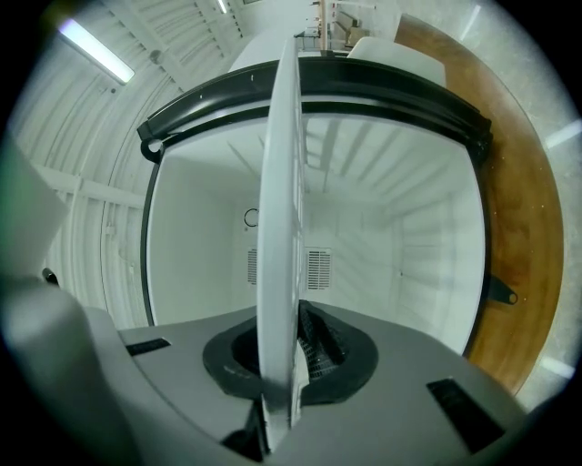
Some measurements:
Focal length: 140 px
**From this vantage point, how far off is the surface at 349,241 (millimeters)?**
Approximately 304 millimeters.

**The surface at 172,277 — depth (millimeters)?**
That's 162 millimeters.

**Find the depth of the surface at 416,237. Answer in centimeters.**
It's 22.0 centimeters away.

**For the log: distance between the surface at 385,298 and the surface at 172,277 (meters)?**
Straight line: 0.433 meters.

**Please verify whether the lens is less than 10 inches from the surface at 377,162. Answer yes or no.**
yes

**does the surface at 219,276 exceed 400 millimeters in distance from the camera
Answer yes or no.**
no

